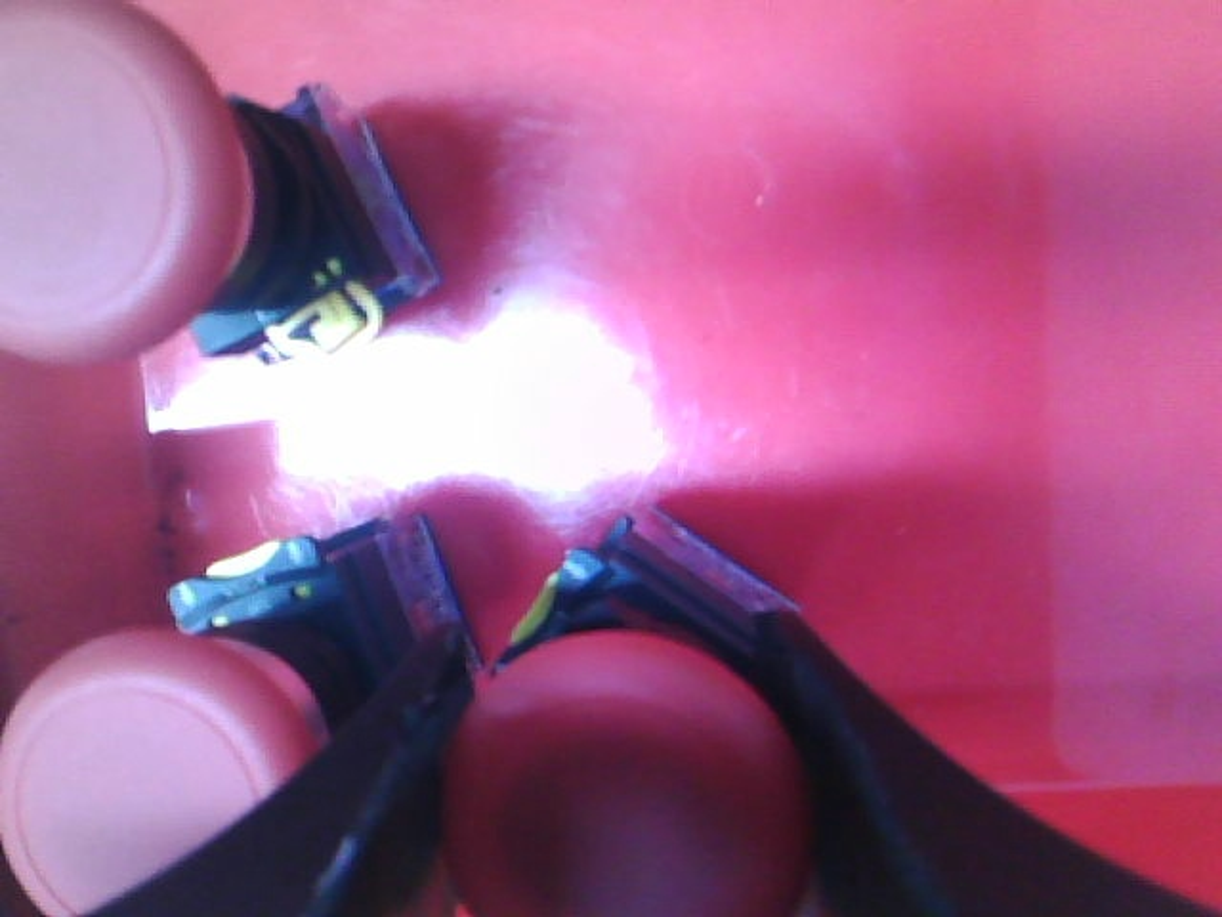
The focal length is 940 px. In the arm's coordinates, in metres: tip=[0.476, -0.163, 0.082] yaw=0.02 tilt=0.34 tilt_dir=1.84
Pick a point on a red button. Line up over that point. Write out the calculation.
Red button: pixel (627, 776)
Spot straight below the gripper: (628, 694)
Error right in the picture ≈ 0.002 m
Error up in the picture ≈ 0.002 m
Picture right, in the arm's axes = (cos(yaw), sin(yaw)) = (cos(0.02), sin(0.02)) = (1.000, 0.020)
Picture up, in the arm's axes = (-sin(yaw), cos(yaw)) = (-0.020, 1.000)
Move = error right * picture right + error up * picture up = 0.002 * (1.000, 0.020) + 0.002 * (-0.020, 1.000) = (0.002, 0.002) m
New position = tip + move = (0.476, -0.163) + (0.002, 0.002) = (0.478, -0.161) m
Length of the move = sqrt(0.002^2 + 0.002^2) = 0.003 m
Lined up to begin with (within 0.02 m)? 0.003 < 0.02, so yes
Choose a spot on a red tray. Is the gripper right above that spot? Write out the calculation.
Red tray: pixel (915, 287)
Spot straight below the gripper: (628, 694)
Error right in the picture ≈ 0.047 m
Error up in the picture ≈ 0.055 m
Picture right, in the arm's axes = (cos(yaw), sin(yaw)) = (cos(0.02), sin(0.02)) = (1.000, 0.020)
Picture up, in the arm's axes = (-sin(yaw), cos(yaw)) = (-0.020, 1.000)
Move = error right * picture right + error up * picture up = 0.047 * (1.000, 0.020) + 0.055 * (-0.020, 1.000) = (0.046, 0.056) m
New position = tip + move = (0.476, -0.163) + (0.046, 0.056) = (0.522, -0.107) m
Length of the move = sqrt(0.046^2 + 0.056^2) = 0.072 m
Lined up (within 0.02 m)? 0.072 >= 0.02, so no
